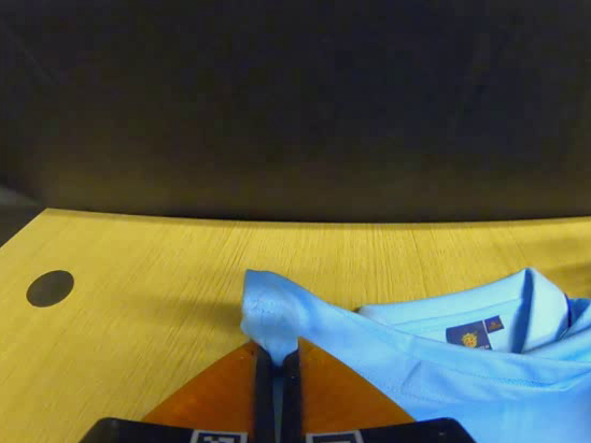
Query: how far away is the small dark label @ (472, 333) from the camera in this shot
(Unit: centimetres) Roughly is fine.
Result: Roughly 20 cm
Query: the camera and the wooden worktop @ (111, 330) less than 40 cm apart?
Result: Yes
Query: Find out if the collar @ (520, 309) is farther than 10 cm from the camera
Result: Yes
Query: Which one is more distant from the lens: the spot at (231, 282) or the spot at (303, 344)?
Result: The spot at (231, 282)
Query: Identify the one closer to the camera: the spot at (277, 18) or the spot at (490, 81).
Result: The spot at (277, 18)
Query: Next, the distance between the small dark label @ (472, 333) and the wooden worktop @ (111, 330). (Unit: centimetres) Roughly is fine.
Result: Roughly 25 cm
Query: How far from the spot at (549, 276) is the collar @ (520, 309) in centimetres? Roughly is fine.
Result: Roughly 6 cm
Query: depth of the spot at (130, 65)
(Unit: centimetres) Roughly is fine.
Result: Roughly 17 cm
